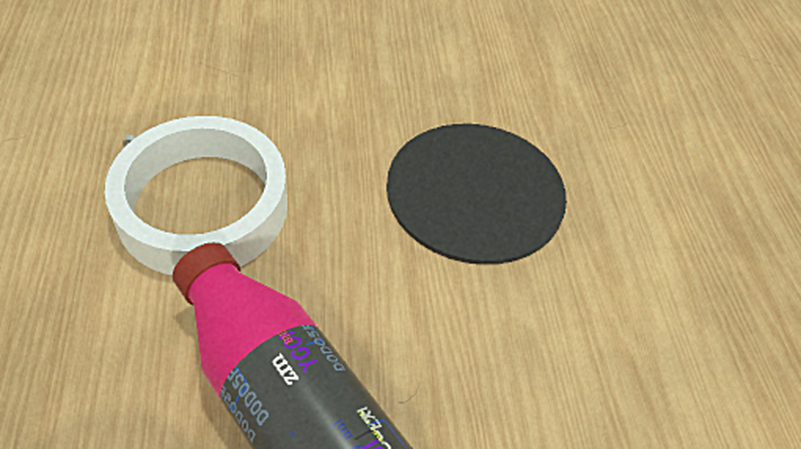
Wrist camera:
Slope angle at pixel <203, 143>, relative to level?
Approx. 90°.
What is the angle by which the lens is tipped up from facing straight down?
Approx. 38°.
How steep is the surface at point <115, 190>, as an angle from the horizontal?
Approx. 2°.
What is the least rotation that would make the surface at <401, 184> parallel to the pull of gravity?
Approx. 90°.
